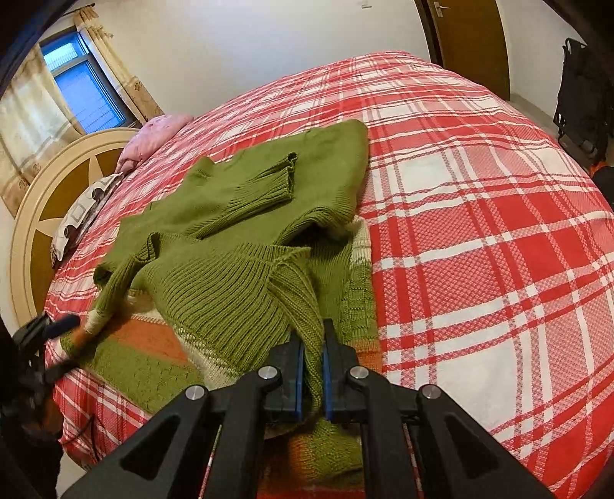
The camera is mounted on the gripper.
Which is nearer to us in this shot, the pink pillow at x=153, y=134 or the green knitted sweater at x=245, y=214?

The green knitted sweater

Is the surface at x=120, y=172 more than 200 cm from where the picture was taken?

No

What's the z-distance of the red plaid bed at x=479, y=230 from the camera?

12.3 cm

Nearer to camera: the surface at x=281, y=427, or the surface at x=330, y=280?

The surface at x=281, y=427

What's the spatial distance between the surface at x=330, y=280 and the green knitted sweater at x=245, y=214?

11.2 cm

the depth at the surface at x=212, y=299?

12.1 cm

